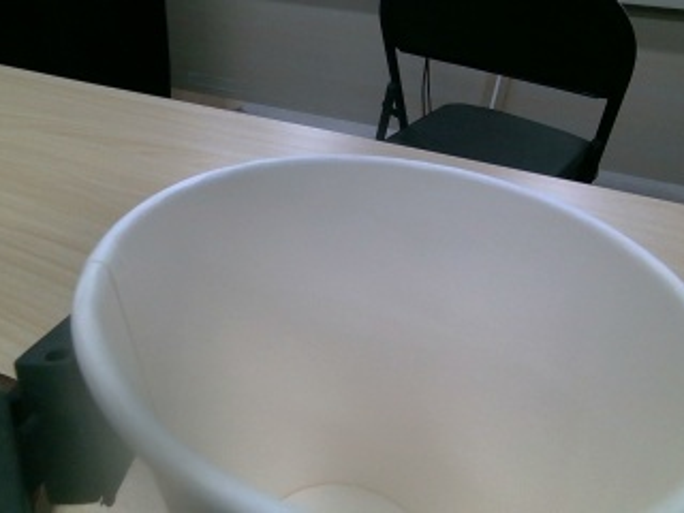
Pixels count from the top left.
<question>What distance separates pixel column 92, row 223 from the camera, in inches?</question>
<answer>10.7 inches</answer>
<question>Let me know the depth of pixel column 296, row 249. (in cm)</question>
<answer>9.5 centimeters</answer>
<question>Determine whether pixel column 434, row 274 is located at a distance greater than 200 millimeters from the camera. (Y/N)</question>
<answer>N</answer>
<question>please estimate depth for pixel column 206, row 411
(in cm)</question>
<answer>9.1 centimeters</answer>
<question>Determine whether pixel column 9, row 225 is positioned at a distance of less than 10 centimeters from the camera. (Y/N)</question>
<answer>N</answer>
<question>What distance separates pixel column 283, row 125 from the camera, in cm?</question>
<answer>41.4 centimeters</answer>
